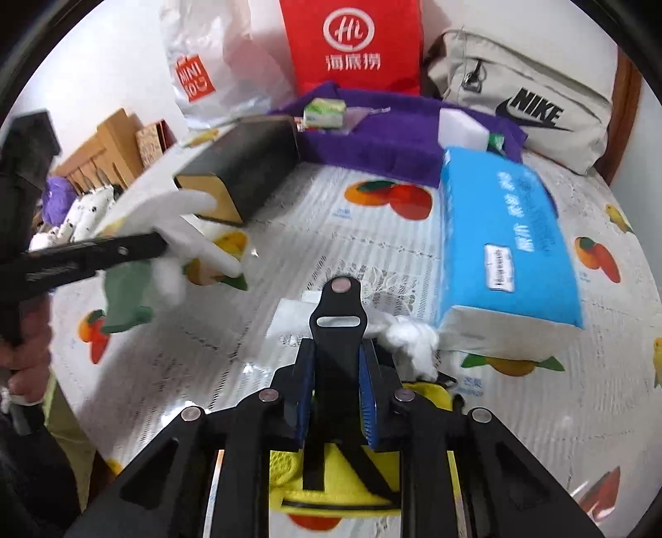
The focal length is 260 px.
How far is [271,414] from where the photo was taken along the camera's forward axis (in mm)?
71

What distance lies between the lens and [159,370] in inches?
6.03

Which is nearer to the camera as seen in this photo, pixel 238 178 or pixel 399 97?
pixel 238 178

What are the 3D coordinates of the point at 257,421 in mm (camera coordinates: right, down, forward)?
(-23, 40, 63)

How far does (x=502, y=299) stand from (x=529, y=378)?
3.13 inches

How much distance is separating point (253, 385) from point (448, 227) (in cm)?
15.6

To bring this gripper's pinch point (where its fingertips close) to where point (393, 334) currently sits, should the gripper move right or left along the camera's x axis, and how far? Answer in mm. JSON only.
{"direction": "right", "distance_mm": 29}

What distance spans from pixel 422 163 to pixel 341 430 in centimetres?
23.1

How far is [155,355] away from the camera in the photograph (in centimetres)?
16.0

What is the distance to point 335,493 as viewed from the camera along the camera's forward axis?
90 millimetres

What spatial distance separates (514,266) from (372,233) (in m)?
0.12

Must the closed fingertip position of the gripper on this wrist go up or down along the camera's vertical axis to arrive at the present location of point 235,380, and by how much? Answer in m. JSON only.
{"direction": "down", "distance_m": 0.028}

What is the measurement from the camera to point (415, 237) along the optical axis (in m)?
0.20

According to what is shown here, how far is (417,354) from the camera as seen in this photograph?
0.403ft

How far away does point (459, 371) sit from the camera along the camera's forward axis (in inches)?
5.40

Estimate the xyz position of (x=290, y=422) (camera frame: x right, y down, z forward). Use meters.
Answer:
(-0.014, 0.043, 0.069)

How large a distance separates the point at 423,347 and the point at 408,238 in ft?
0.34

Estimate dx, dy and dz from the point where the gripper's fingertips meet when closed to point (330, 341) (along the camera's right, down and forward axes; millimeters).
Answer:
(-4, -9, -16)

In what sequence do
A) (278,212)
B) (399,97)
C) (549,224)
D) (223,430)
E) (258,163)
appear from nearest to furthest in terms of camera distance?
(223,430) < (549,224) < (258,163) < (278,212) < (399,97)

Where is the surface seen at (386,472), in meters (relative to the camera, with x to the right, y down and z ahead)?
(0.024, 0.094, 0.098)

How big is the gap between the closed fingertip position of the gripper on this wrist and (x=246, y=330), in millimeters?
75

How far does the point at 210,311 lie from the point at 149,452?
0.14 meters

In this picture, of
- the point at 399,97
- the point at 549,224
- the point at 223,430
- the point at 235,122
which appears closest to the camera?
the point at 223,430

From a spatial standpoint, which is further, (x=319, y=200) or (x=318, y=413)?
(x=319, y=200)

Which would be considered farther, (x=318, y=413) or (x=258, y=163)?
(x=258, y=163)

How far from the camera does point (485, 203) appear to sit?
0.442 ft

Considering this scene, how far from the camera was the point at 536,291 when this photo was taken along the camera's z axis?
0.327 feet
